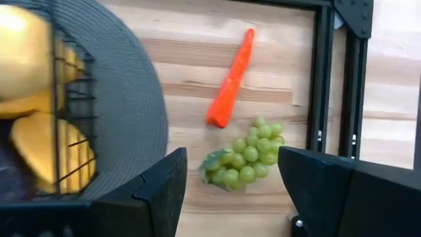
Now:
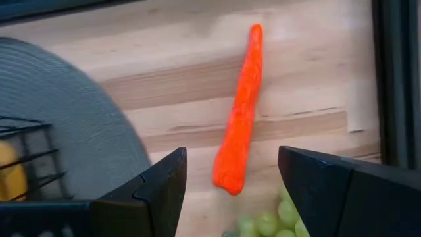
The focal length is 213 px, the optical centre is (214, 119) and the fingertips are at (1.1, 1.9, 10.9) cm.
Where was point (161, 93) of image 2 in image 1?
[182, 56]
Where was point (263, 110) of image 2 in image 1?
[246, 82]
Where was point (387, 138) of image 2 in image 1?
[311, 112]
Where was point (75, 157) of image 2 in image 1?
[108, 88]
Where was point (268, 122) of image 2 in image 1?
[247, 89]
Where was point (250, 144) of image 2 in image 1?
[235, 101]
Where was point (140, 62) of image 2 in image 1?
[172, 32]
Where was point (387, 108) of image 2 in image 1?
[314, 94]
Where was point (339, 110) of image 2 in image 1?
[289, 90]
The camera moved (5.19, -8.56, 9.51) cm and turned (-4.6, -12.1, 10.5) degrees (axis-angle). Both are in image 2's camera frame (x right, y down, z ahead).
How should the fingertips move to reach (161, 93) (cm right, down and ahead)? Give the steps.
Same point in image 1: (182, 56)
Lens distortion: small
Corrected for the turn = (182, 56) rotated by (4.6, 12.1, -10.5) degrees = (214, 41)
Parallax in x = 214 - 161 = 53 px
Pixels from centre = 214 - 214 = 0 px
Depth = (focal length · move right - pixels from centre · move ahead) / parallax = (213 · 5.19 - 0 · 9.51) / 53 = (1105.47 - 0) / 53 = 1105.47 / 53 = 20.9 cm
Right of the camera = (x - centre x) · depth / focal length = (161 - 214) · 20.9 / 213 = -5.2 cm
Down from the camera = (y - centre y) · depth / focal length = (93 - 119) · 20.9 / 213 = -2.6 cm
From the fingertips = (right, down, depth) - fingertips = (-5.2, -2.6, 20.9) - (1.1, 1.9, 10.9) = (-6.3, -4.5, 10.0) cm
Between the fingers? no
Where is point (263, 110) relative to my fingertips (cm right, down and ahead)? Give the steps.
Same point in image 1: (246, 82)
Lens distortion: small
Corrected for the turn = (246, 82) rotated by (4.6, 12.1, -10.5) degrees = (285, 52)
Parallax in y = 52 - 110 = -58 px
Pixels from centre = 52 - 119 = -67 px
Depth = (focal length · move down - pixels from centre · move ahead) / parallax = (213 · (-8.56) - (-67) · 9.51) / (-58) = (-1823.28 - (-637.17)) / (-58) = -1186.11 / (-58) = 20.5 cm
Right of the camera = (x - centre x) · depth / focal length = (263 - 214) · 20.5 / 213 = 4.7 cm
Down from the camera = (y - centre y) · depth / focal length = (110 - 119) · 20.5 / 213 = -0.9 cm
From the fingertips = (right, down, depth) - fingertips = (4.7, -0.9, 20.5) - (1.1, 1.9, 10.9) = (3.6, -2.8, 9.6) cm
Between the fingers? no
